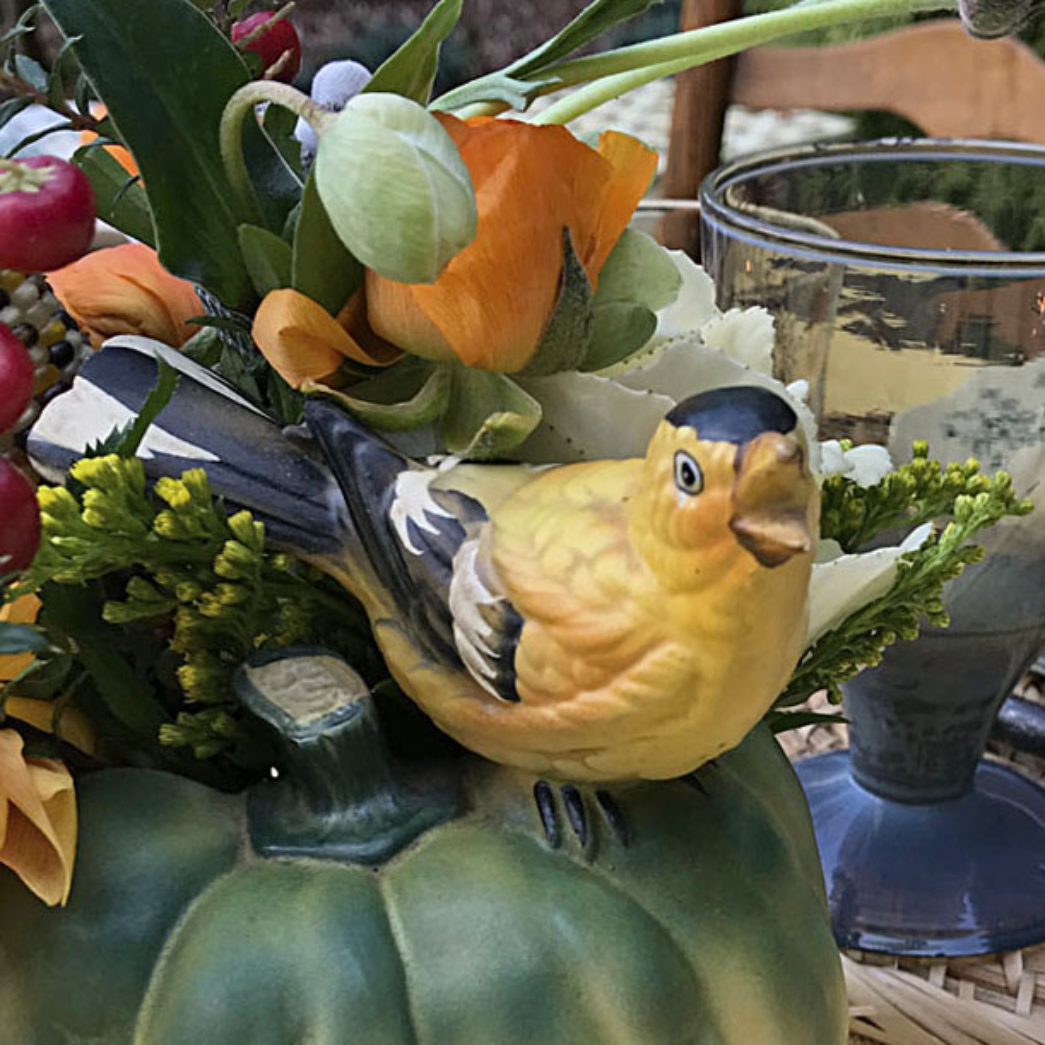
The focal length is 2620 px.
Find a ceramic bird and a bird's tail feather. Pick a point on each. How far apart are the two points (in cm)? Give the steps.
Ceramic bird: at (525, 561), depth ≈ 41.5 cm
Bird's tail feather: at (200, 443), depth ≈ 44.0 cm
Gap in the image plane ≈ 5.9 cm
Depth gap = 44.0 - 41.5 = 2.5 cm
Straight-line distance = √(gap in the image plane² + depth gap²) = √(5.9² + 2.5²) = 6.4 cm
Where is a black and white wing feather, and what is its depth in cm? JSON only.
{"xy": [423, 551], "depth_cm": 42.6}
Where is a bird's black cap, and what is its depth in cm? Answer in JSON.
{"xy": [734, 414], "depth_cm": 39.8}
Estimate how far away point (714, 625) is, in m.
0.406
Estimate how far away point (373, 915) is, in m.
0.446
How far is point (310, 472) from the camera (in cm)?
44.2
